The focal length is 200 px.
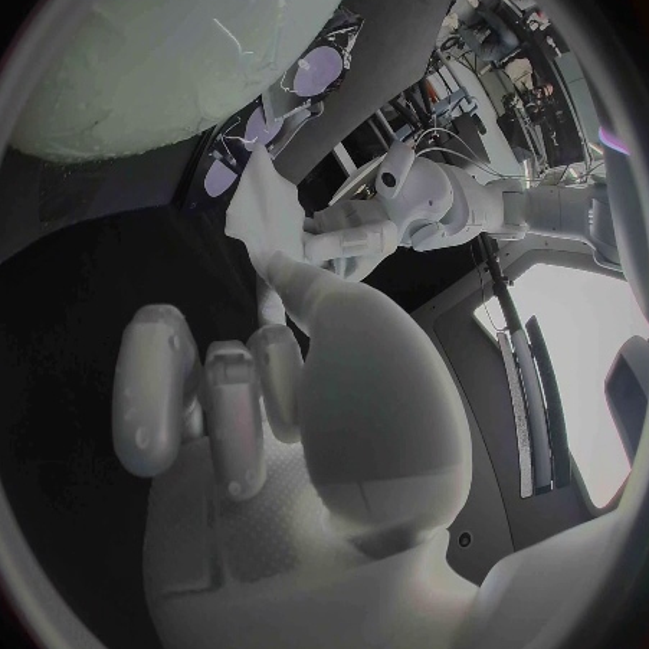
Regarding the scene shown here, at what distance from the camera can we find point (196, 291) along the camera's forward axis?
1.731ft

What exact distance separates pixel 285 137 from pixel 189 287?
45.1 cm

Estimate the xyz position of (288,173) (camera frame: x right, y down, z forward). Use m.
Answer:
(-0.095, -0.336, 0.467)

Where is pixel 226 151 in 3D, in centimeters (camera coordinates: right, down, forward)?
(-14.1, -20.5, 21.8)

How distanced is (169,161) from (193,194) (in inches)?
2.50

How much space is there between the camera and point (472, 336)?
165.4 cm

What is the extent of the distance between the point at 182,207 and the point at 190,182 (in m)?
0.039

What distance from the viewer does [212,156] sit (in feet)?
0.677

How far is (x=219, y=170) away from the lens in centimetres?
24.0

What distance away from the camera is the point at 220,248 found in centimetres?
68.8

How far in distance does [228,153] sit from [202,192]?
0.065m

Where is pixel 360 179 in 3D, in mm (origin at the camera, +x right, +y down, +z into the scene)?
(289, -897, 1325)

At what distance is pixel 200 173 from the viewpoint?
0.212 metres

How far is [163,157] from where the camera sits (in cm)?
15.4

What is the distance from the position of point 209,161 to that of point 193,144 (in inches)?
1.31

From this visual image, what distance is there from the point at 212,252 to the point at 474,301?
258.4cm

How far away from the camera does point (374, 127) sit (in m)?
1.300

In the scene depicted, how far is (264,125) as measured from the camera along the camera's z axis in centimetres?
23.5
